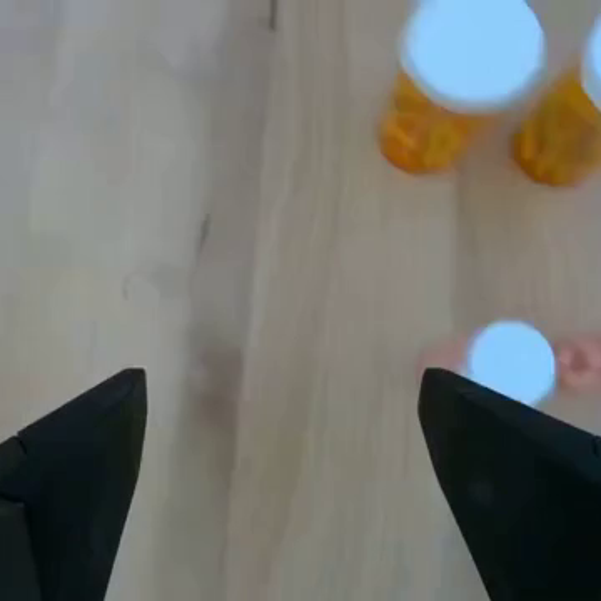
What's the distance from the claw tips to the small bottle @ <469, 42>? 14.7 centimeters.
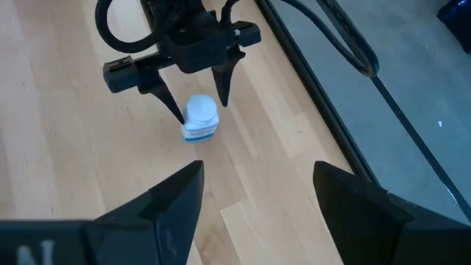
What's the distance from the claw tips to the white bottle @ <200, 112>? 21.0 centimeters.
